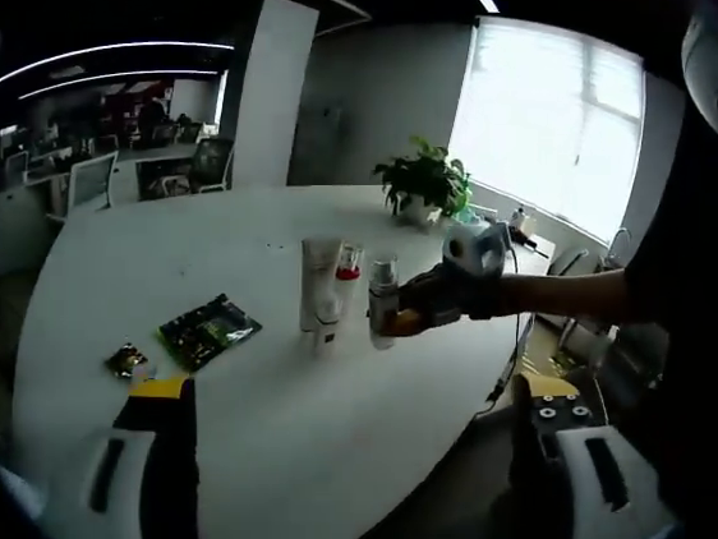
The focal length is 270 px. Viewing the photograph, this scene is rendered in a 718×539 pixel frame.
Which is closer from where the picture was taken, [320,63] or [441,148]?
[441,148]

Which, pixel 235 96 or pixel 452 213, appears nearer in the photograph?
pixel 452 213

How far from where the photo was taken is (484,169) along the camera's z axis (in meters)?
2.21

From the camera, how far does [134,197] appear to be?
167.4 cm

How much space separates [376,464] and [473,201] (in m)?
2.47

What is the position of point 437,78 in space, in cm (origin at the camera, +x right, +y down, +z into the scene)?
(81.0, -193.6, 216.2)

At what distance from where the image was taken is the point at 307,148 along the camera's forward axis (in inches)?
140.06

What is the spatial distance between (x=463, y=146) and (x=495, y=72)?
866mm

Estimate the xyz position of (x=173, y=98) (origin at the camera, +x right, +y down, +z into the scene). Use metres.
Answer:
(-3.810, -3.421, 3.678)

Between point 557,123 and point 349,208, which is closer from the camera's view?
point 349,208

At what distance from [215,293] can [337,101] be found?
339.7 cm

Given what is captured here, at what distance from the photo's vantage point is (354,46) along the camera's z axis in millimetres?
2627

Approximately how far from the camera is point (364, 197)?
52.34 inches

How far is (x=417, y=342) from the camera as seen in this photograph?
0.47 metres

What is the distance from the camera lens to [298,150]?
3.67 m

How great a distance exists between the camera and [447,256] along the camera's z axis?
0.34 meters

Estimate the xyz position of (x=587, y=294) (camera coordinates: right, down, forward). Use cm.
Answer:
(31.8, 3.9, 27.6)

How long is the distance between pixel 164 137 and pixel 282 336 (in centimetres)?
380.1

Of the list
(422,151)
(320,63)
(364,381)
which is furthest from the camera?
(320,63)

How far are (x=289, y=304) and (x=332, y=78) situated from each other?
3.63 meters

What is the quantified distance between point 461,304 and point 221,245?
0.59 m

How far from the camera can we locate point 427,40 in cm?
204.9

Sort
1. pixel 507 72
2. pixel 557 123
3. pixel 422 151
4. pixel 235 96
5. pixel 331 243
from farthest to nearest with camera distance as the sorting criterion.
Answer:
pixel 235 96
pixel 507 72
pixel 557 123
pixel 422 151
pixel 331 243
